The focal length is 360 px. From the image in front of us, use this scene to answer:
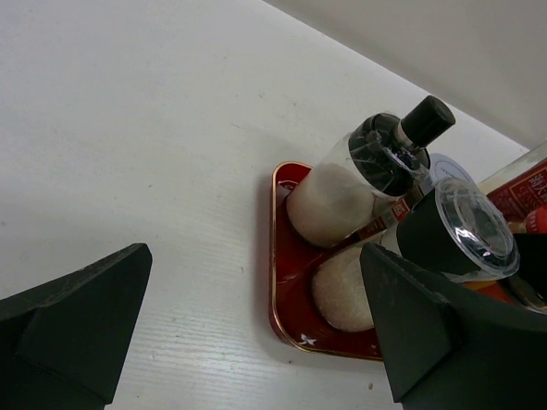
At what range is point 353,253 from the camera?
0.862ft

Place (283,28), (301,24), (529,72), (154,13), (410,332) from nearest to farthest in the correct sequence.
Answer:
1. (410,332)
2. (154,13)
3. (283,28)
4. (301,24)
5. (529,72)

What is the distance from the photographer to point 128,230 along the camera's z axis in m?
0.243

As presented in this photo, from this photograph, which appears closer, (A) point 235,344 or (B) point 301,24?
(A) point 235,344

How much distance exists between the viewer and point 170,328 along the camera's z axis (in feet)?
0.733

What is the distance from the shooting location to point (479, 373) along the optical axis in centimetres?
6.8

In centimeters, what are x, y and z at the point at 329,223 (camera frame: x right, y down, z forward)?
(4.4, 1.5, 28.7)

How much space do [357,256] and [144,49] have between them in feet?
0.902

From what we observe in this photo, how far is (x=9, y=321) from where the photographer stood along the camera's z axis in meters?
0.069

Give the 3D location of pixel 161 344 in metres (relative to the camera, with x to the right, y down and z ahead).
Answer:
(-0.068, 0.085, 0.215)

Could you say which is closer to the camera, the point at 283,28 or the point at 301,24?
the point at 283,28

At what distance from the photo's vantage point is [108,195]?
0.816 feet

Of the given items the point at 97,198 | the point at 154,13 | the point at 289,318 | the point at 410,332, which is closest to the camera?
the point at 410,332

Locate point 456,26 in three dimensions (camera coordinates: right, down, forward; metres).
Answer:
(0.286, -0.278, 0.569)

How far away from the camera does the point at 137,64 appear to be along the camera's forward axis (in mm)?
329

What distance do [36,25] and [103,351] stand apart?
0.309m

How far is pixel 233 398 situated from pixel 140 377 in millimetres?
59

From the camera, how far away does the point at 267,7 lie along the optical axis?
506mm

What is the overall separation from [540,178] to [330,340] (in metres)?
0.198

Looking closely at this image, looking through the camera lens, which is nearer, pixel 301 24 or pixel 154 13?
pixel 154 13

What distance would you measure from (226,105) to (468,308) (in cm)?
31.8

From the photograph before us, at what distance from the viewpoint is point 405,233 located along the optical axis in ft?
0.699

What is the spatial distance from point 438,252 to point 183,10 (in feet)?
1.239
